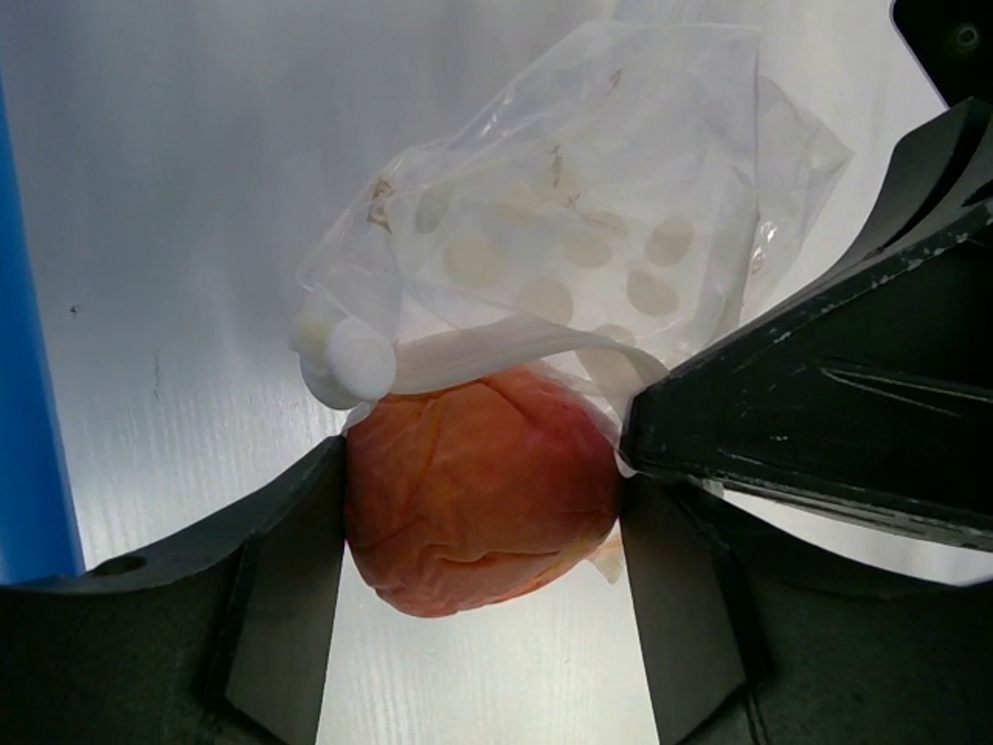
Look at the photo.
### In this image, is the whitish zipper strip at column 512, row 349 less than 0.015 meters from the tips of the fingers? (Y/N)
N

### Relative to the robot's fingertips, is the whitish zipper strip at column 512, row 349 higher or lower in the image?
higher

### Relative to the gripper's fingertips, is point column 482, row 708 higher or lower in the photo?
lower

